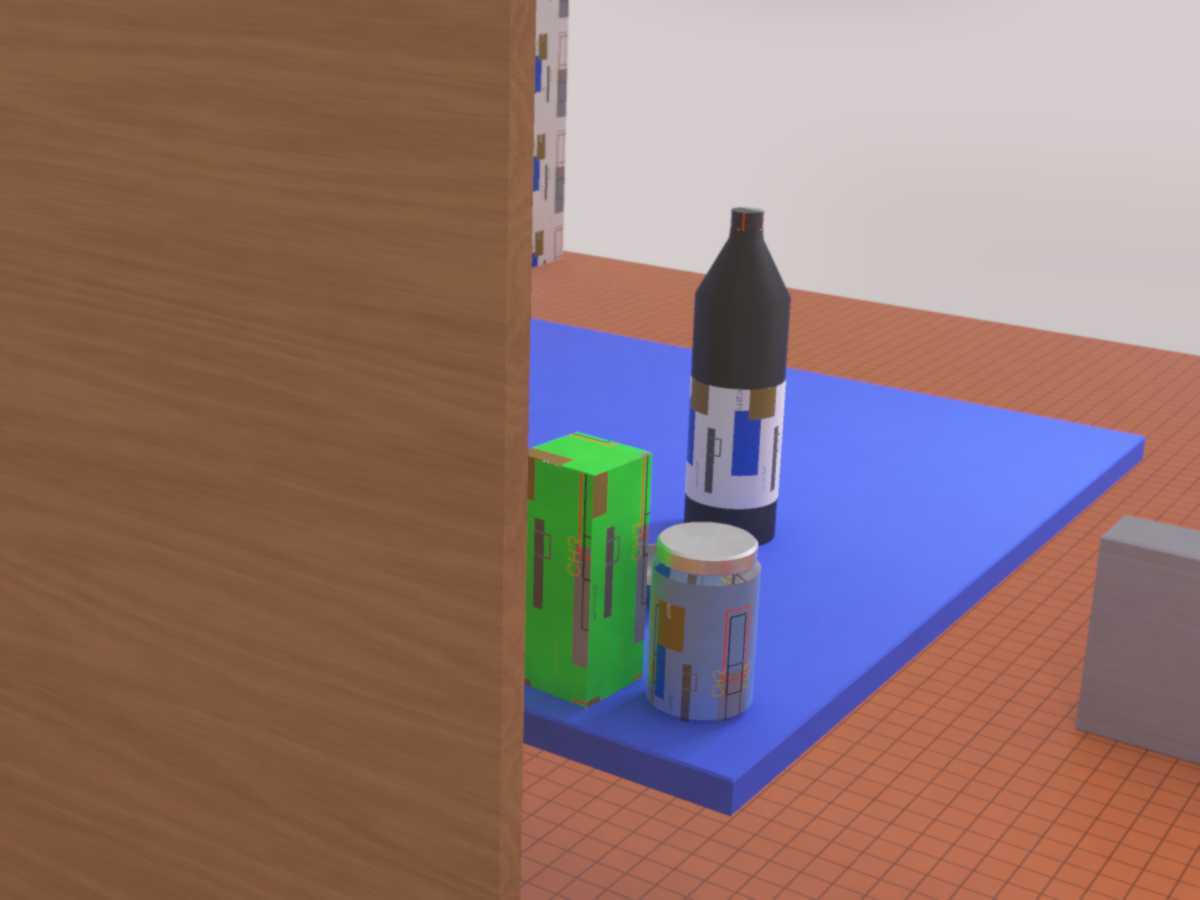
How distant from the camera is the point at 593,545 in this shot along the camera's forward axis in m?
1.21

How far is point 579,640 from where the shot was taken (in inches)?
48.79

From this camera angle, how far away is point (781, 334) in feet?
4.99

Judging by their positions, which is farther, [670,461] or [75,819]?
[670,461]

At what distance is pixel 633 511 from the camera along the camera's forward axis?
124.3cm

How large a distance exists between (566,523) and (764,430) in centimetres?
37.0

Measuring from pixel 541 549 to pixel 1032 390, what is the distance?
163.29 inches

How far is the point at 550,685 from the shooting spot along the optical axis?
49.96 inches

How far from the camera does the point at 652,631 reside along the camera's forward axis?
1.24 meters

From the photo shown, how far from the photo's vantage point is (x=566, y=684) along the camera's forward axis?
49.54 inches

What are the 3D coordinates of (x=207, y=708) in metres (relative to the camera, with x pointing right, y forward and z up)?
(-0.234, 1.001, -0.154)

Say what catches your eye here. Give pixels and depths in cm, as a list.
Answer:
- box (586, 567): 121.8 cm
- jar (703, 622): 120.3 cm

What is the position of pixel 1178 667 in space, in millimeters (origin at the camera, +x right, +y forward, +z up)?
(998, 2893, -375)

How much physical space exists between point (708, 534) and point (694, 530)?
12mm

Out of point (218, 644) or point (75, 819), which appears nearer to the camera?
point (218, 644)

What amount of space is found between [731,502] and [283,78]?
799 millimetres

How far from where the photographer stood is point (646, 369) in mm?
2150

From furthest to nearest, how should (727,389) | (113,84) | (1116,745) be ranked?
(1116,745), (727,389), (113,84)
